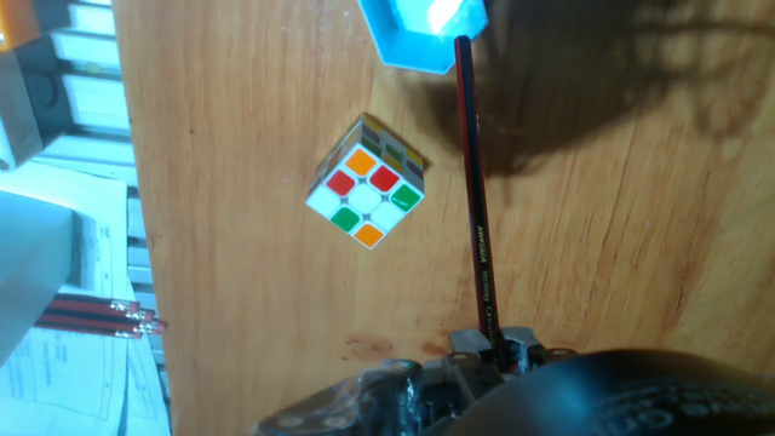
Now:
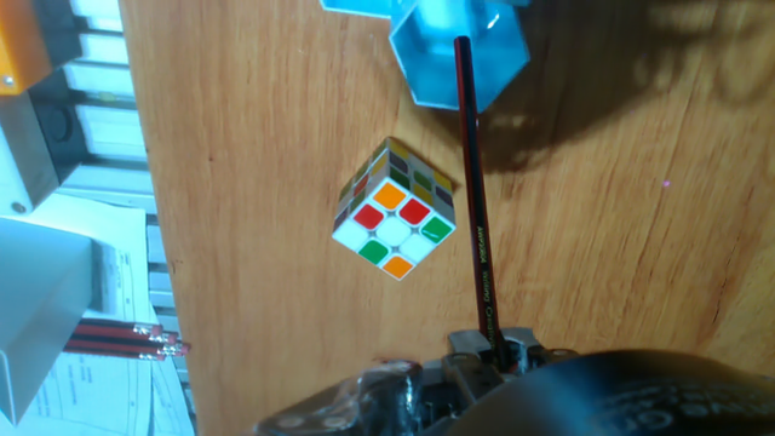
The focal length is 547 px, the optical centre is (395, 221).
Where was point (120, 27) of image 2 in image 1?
[109, 1]
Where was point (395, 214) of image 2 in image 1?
[366, 181]
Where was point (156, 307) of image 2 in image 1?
[134, 283]
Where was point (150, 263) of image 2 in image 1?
[130, 237]
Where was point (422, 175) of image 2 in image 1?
[393, 148]
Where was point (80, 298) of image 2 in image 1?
[58, 271]
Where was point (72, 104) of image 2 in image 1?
[59, 74]
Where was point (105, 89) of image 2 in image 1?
[92, 59]
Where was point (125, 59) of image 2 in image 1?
[112, 31]
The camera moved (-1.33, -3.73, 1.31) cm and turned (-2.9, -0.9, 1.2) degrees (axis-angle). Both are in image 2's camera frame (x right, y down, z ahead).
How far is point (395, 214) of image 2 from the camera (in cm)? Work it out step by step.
In image 1: (366, 181)
Lens distortion: small
With the camera's turn undone = (366, 181) rotated by (2.9, 0.9, -1.2) degrees = (373, 154)
Shift in y = 154 - 214 = -60 px
Pixels from centre = 154 - 221 = -67 px
Depth = (focal length · move down - pixels from centre · move ahead) / shift = (547 · (-3.73) - (-67) · 1.31) / (-60) = (-2040.31 - (-87.77)) / (-60) = -1952.54 / (-60) = 32.5 cm
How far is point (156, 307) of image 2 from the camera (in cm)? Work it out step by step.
In image 1: (134, 283)
Lens distortion: small
With the camera's turn undone = (134, 283) rotated by (2.9, 0.9, -1.2) degrees = (147, 260)
Shift in y = 260 - 307 = -47 px
Pixels from centre = 260 - 221 = 39 px
Depth = (focal length · move down - pixels from centre · move ahead) / shift = (547 · (-3.73) - 39 · 1.31) / (-47) = (-2040.31 - 51.09) / (-47) = -2091.4 / (-47) = 44.5 cm
